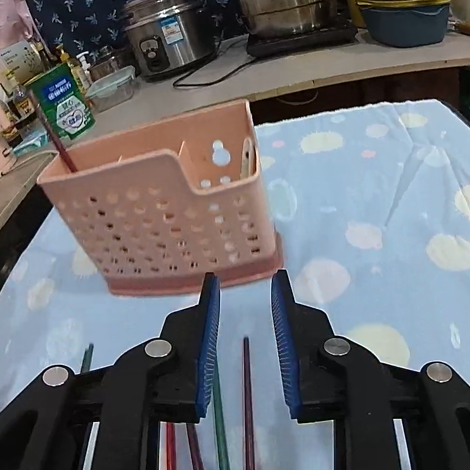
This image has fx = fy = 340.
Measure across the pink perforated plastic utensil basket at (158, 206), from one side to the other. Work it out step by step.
True span ≈ 15.8 cm
Opposite edges: (139, 126), (177, 293)
Apparent span = √((177 - 139)² + (293 - 126)²) = 171 px
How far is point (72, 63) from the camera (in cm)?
99.8
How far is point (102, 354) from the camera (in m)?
0.273
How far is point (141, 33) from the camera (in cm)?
83.5
